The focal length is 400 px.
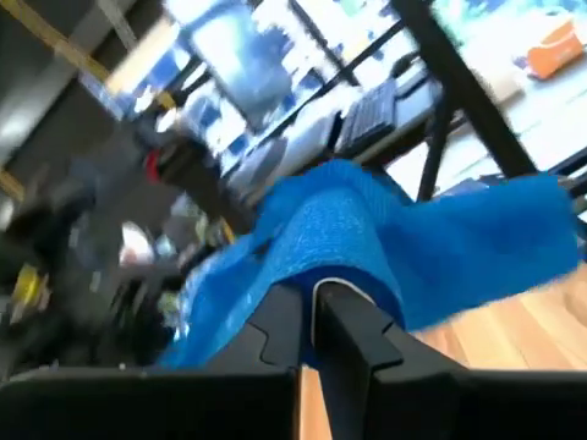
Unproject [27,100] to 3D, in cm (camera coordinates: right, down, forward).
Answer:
(-223.2, -100.1, 315.8)

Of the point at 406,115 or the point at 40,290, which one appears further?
the point at 406,115

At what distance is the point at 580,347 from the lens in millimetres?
413

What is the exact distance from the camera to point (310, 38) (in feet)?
9.857

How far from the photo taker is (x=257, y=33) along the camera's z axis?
1335mm

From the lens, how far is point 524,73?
2.952 metres

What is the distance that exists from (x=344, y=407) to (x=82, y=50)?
12.083ft

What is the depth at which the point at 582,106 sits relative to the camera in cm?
218.6

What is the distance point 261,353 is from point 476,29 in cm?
339.5

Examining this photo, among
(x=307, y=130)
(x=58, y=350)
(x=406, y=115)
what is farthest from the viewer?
(x=307, y=130)

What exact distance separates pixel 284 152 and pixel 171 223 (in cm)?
153.2

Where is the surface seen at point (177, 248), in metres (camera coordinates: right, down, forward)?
(-0.721, 0.179, 2.413)

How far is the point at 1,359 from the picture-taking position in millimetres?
248

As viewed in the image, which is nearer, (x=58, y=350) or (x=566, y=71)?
(x=58, y=350)

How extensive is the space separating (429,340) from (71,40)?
3510 mm

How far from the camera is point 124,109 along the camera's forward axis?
323.9 cm

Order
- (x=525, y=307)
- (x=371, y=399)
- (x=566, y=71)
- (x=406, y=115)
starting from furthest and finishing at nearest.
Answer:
(x=566, y=71) > (x=406, y=115) > (x=525, y=307) > (x=371, y=399)

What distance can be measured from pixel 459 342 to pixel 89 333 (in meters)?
0.439

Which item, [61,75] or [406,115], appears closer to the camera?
[406,115]

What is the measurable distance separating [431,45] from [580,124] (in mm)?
2060

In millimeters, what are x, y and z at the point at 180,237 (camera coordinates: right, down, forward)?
(-718, 112, 2460)

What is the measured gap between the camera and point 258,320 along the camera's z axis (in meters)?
0.075

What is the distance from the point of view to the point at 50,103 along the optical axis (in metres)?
3.172
